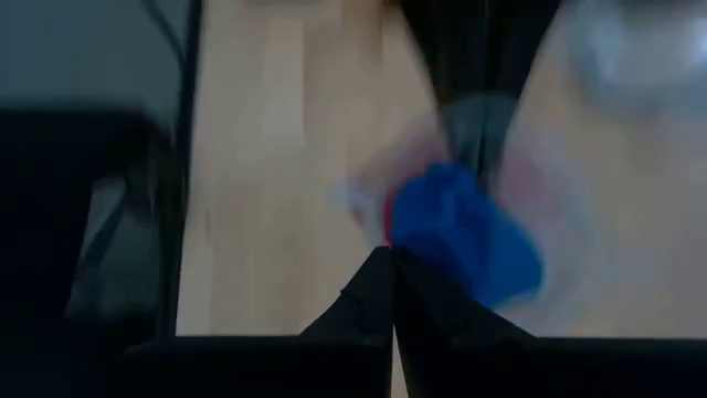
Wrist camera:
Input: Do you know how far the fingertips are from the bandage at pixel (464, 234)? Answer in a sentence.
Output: The gap from the gripper tips to the bandage at pixel (464, 234) is around 23 mm.
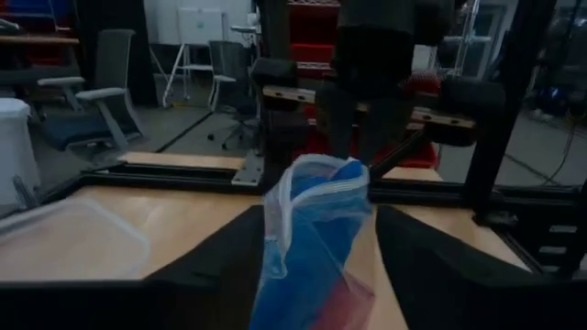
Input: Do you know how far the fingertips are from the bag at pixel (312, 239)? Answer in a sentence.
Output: The gap from the gripper tips to the bag at pixel (312, 239) is around 20 mm.
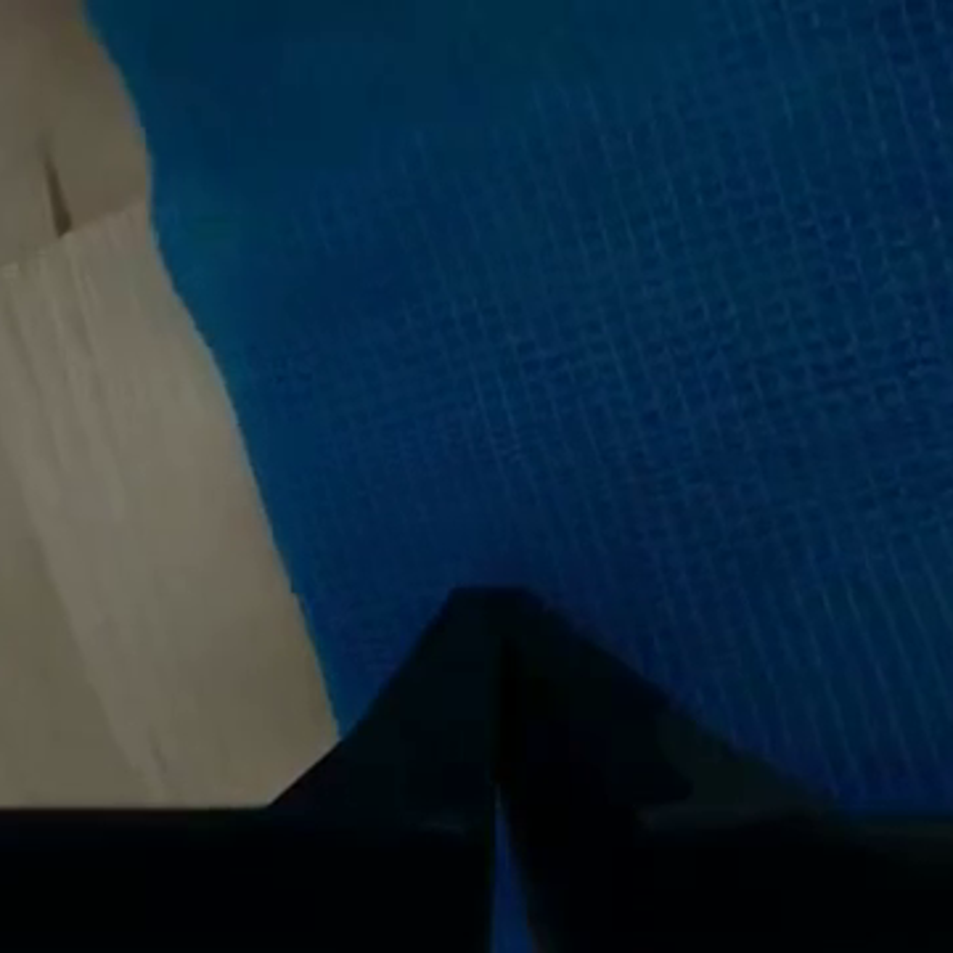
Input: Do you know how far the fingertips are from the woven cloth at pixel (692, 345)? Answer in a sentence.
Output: The gap from the gripper tips to the woven cloth at pixel (692, 345) is around 42 mm.
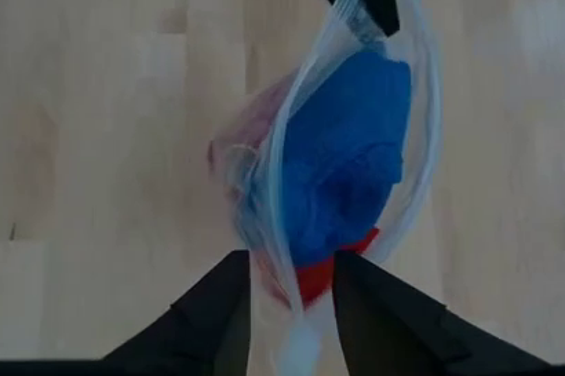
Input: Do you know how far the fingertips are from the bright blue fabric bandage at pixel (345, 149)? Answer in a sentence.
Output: The gap from the gripper tips to the bright blue fabric bandage at pixel (345, 149) is around 34 mm.
